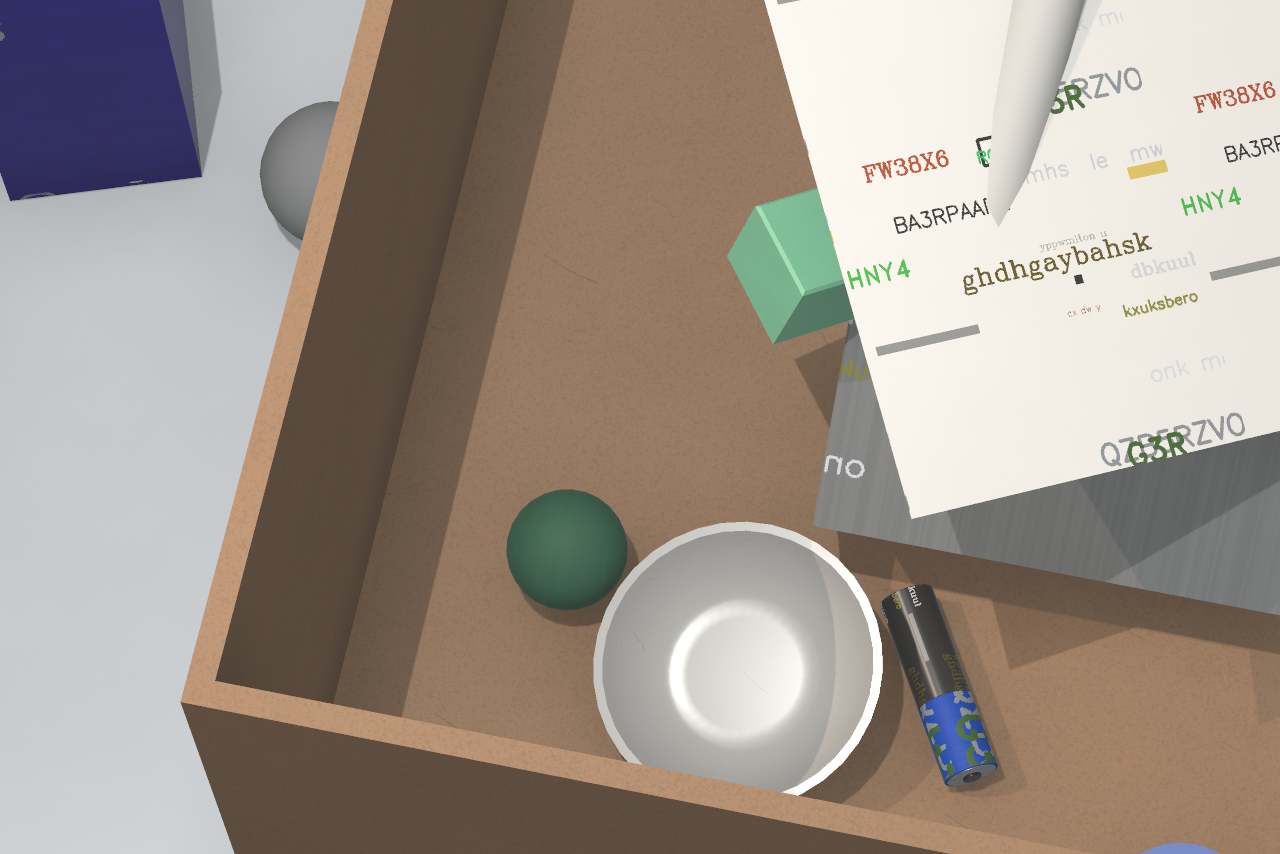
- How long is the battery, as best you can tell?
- 0.07 metres
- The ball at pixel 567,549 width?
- 0.04 metres
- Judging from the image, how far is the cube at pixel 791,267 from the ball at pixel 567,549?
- 0.13 metres
